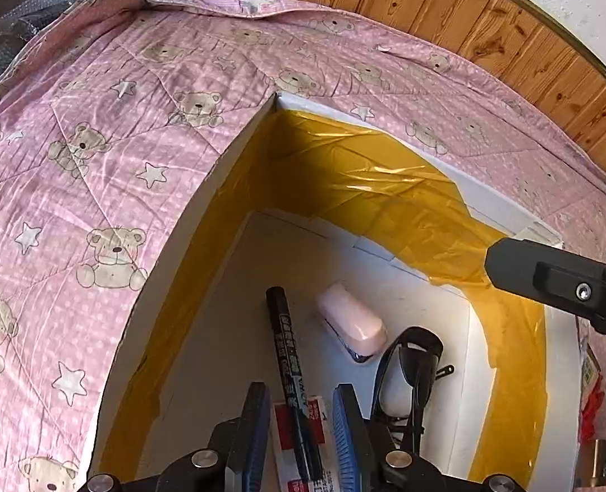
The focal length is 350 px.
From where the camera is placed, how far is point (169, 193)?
281 millimetres

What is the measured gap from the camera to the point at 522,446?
0.155 meters

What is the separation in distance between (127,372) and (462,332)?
0.268 meters

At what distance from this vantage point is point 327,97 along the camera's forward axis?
399mm

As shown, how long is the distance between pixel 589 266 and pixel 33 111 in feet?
1.594

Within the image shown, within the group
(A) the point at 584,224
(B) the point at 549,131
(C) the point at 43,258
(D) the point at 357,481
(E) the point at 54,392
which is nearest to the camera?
(D) the point at 357,481

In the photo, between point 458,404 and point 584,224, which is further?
point 584,224

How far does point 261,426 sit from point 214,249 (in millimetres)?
133

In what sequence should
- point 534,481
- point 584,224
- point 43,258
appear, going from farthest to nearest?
1. point 584,224
2. point 43,258
3. point 534,481

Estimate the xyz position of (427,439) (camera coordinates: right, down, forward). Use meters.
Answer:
(0.097, 0.144, 0.221)

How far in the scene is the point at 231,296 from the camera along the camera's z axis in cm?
24.5

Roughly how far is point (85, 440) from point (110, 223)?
0.558 feet

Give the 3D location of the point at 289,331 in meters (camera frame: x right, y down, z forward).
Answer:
(-0.009, 0.058, 0.230)

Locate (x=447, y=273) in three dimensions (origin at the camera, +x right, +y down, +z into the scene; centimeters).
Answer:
(12.4, 2.1, 27.8)

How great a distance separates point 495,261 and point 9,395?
11.99 inches

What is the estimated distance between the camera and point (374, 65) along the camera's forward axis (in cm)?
46.9

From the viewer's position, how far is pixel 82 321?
0.210 m

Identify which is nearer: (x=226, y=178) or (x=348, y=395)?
(x=348, y=395)

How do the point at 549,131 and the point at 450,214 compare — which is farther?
the point at 549,131

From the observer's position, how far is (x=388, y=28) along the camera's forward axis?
1.543 ft

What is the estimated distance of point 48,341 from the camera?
0.195m

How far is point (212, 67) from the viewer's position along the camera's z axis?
1.206ft

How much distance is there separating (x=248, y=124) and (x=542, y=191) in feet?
1.624
